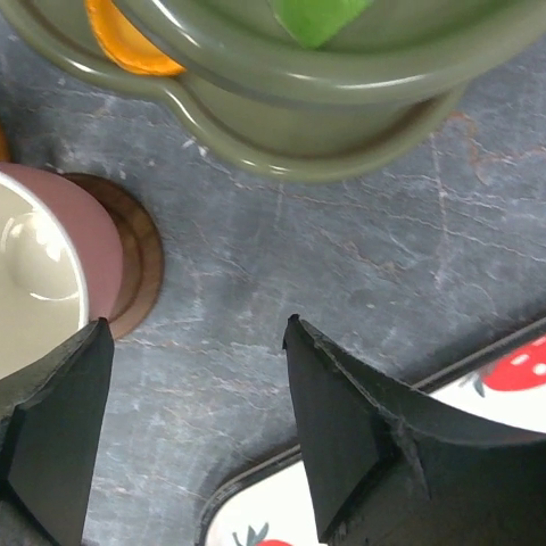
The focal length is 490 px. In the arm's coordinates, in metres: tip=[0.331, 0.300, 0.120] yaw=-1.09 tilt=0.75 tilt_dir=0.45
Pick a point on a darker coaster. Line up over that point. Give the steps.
Darker coaster: pixel (143, 267)
Where the gripper would land: (193, 278)
Error right in the image ≈ -0.024 m
Error up in the image ≈ 0.007 m
Image right, in the arm's axes = (cos(yaw), sin(yaw)) = (cos(-1.09), sin(-1.09)) = (0.462, -0.887)
Image up, in the arm's axes = (-sin(yaw), cos(yaw)) = (0.887, 0.462)
Move = error right * image right + error up * image up = -0.024 * (0.462, -0.887) + 0.007 * (0.887, 0.462) = (-0.005, 0.025) m
Target = tip + move = (0.331, 0.300) + (-0.005, 0.025) = (0.326, 0.325) m
Length of the move = sqrt((-0.005)^2 + 0.025^2) = 0.025 m
Lined up before the move (within 0.02 m)? 0.025 >= 0.02, so no
